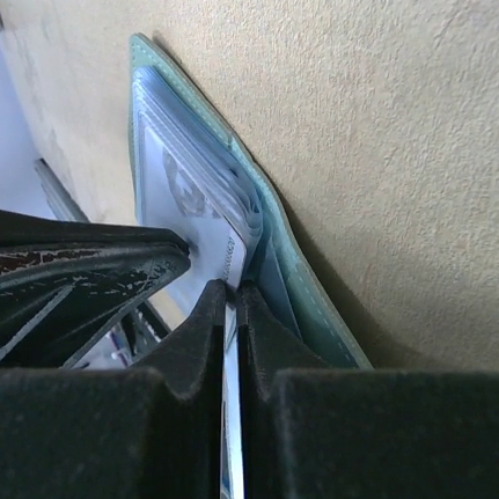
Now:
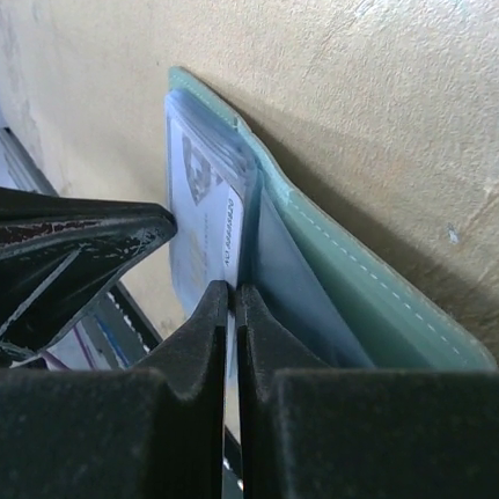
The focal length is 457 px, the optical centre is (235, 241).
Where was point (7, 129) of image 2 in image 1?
[42, 160]
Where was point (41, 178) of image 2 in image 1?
[76, 210]
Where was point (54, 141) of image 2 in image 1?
[82, 170]
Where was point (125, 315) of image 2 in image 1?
hidden
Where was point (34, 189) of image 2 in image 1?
[71, 220]
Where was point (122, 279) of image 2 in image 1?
[168, 321]
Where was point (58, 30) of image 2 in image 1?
[68, 44]
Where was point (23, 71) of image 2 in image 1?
[45, 97]
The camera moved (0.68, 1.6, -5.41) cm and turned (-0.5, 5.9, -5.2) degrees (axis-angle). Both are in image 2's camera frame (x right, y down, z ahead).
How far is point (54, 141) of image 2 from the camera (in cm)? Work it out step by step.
In image 1: (82, 170)
Lens distortion: small
Without the rotation = (82, 170) rotated by (0.5, -5.9, 5.2) degrees = (35, 147)
Disparity in x = 35 - 54 = -19 px
Pixels from centre = 35 - 235 = -200 px
Depth = (focal length * move right - pixels from centre * move ahead) / disparity = (457 * 0.68 - (-200) * (-5.41)) / (-19) = (310.76 - 1082) / (-19) = -771.24 / (-19) = 40.6 cm
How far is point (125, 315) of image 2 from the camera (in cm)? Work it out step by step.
In image 1: hidden, so can't triangulate
Estimated depth: about 37.4 cm
